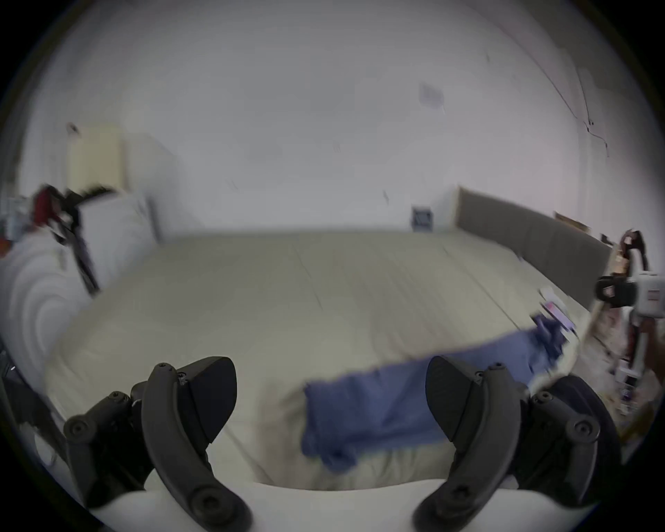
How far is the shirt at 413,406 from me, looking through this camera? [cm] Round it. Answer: The shirt at 413,406 sits about 25 cm away.
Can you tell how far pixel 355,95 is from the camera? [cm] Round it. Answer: Roughly 91 cm from the viewpoint.
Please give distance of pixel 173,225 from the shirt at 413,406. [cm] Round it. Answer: They're about 159 cm apart.
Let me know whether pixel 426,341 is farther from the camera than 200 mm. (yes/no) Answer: yes
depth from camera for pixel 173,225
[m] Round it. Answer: Somewhere near 1.07 m.
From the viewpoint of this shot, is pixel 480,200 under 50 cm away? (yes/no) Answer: no
